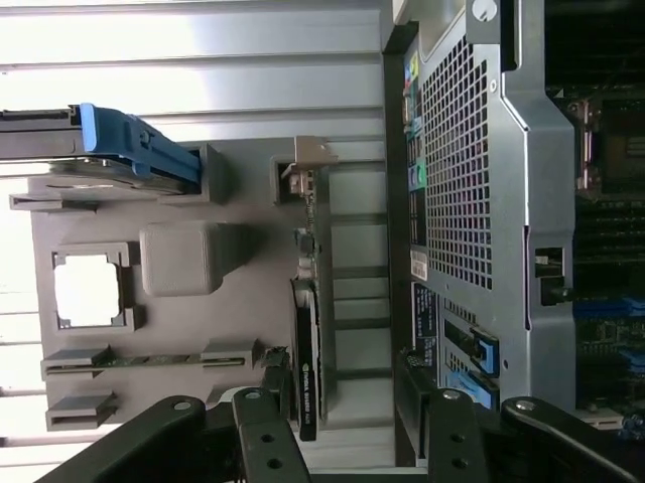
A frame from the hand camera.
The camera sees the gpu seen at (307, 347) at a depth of 22.2 cm.
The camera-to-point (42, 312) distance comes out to 29.1 cm.
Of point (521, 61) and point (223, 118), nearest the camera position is point (521, 61).
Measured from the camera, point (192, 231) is 15.2 cm away.
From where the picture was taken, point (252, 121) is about 29.4 cm away.
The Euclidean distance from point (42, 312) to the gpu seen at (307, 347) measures 21.1 cm.
